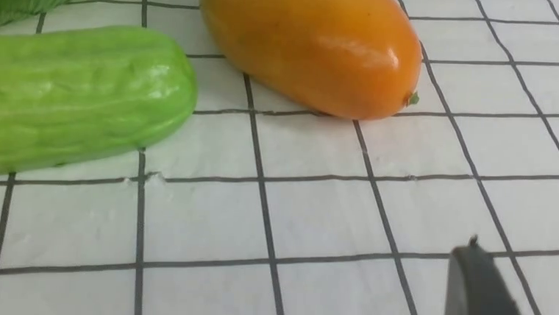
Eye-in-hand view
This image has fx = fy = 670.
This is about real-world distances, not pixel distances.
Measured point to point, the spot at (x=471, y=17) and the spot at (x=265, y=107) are 14.7 cm apart.
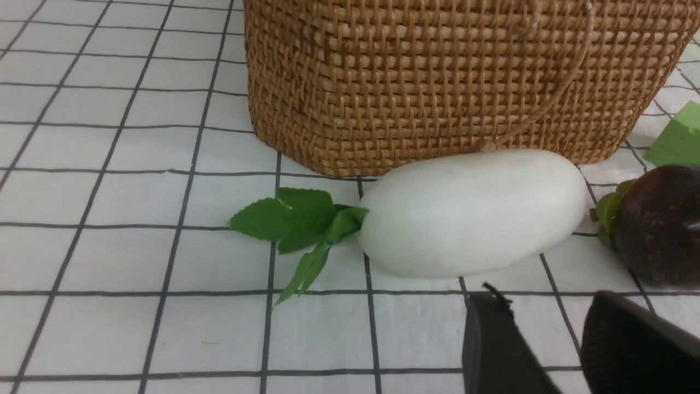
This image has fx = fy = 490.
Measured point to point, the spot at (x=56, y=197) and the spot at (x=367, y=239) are 16.2 cm apart.
